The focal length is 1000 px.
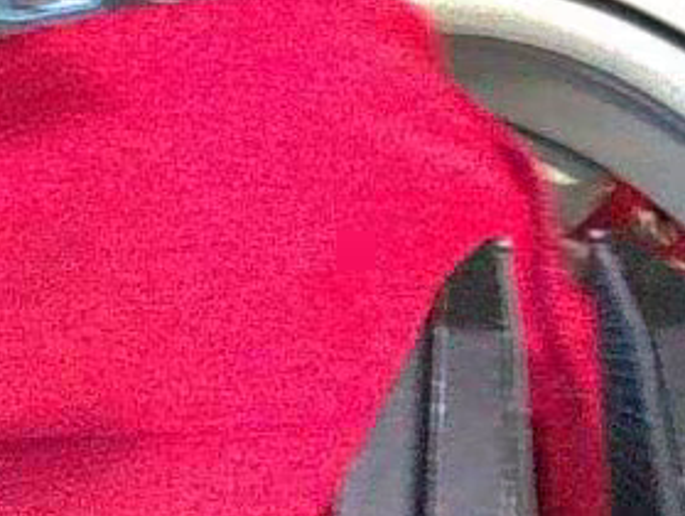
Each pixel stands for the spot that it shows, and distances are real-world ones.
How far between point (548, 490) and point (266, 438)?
0.030 metres

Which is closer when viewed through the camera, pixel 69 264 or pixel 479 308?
pixel 479 308

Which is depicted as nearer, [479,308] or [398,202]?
[479,308]

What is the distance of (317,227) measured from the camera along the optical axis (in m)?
0.120

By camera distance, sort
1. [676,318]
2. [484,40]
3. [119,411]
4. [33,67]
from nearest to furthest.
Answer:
1. [676,318]
2. [119,411]
3. [33,67]
4. [484,40]

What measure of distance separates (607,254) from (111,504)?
0.186 feet

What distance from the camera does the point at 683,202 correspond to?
50.0 cm

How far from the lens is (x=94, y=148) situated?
0.412 feet

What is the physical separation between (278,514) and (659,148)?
1.411 ft

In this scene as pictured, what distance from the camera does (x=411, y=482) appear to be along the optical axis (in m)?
0.079

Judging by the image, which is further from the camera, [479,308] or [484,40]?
[484,40]

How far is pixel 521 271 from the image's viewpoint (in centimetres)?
11.4

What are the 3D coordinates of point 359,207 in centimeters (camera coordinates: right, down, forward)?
(0.2, -0.6, 12.1)

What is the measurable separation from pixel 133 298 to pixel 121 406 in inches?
0.49

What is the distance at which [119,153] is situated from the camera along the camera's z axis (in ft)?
0.411

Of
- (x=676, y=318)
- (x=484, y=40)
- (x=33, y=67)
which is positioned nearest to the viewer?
(x=676, y=318)

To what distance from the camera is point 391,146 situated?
0.126 meters

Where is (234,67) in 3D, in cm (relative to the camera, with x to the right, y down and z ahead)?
(-1.4, -2.5, 13.2)

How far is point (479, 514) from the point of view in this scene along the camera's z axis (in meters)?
0.074

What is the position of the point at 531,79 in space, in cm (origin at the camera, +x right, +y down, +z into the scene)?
(9.1, -8.6, 46.8)

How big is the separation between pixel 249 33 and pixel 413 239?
0.130ft

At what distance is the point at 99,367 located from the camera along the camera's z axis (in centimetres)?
11.5

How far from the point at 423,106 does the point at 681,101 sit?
37.6 centimetres
